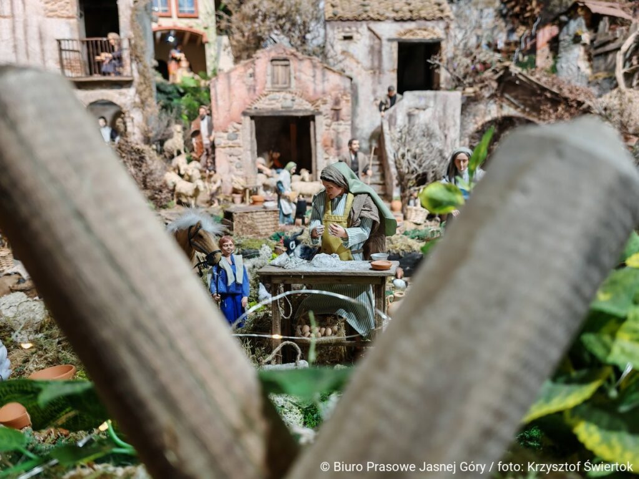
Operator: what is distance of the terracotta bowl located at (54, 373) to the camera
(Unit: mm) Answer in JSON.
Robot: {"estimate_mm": 914}
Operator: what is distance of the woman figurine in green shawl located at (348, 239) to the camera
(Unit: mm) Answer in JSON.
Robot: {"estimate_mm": 1071}
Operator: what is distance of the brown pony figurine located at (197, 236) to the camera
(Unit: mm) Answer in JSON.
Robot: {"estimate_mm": 1126}
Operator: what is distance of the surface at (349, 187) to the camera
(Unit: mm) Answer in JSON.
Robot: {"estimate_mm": 1075}
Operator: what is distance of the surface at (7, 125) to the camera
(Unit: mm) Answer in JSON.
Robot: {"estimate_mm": 459}
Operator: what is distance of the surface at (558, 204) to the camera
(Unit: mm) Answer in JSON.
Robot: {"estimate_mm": 454}
